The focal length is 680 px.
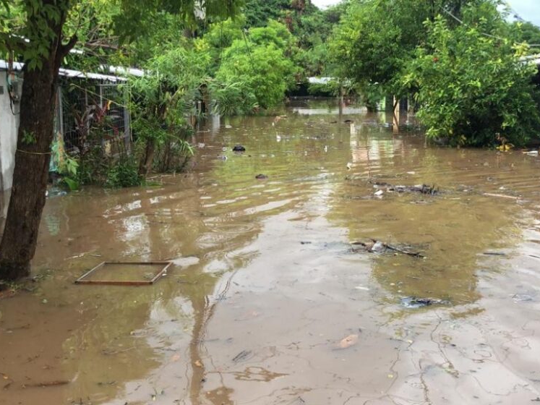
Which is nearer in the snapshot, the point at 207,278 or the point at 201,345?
the point at 201,345

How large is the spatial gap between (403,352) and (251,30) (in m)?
35.1

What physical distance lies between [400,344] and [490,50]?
16.5 m

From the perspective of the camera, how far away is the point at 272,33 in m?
38.8

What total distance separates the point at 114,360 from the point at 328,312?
6.03 ft

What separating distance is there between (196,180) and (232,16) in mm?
7444

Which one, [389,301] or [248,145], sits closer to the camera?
[389,301]

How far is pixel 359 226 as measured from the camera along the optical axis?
903cm

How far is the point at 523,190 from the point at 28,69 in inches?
343

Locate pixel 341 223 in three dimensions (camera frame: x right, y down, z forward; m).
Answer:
(0.99, 0.28, 9.31)

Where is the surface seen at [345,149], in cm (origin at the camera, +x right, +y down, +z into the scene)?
(223, -158, 2004)

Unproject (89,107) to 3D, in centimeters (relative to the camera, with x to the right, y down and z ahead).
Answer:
(-330, -174, 1279)

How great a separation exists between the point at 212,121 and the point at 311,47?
2229cm

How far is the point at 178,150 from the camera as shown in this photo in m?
14.2

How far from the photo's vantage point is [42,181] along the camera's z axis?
6.36 m

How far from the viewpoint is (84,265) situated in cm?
750

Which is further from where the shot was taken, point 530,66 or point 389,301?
point 530,66

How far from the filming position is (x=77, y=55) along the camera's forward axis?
11.8m

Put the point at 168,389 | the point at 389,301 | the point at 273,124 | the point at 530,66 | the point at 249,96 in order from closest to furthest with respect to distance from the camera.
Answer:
the point at 168,389, the point at 389,301, the point at 249,96, the point at 530,66, the point at 273,124

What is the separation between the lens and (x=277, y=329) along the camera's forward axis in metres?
5.49

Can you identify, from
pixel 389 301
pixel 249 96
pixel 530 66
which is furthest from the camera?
pixel 530 66

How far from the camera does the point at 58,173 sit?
13.4 metres

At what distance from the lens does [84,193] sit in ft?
39.4
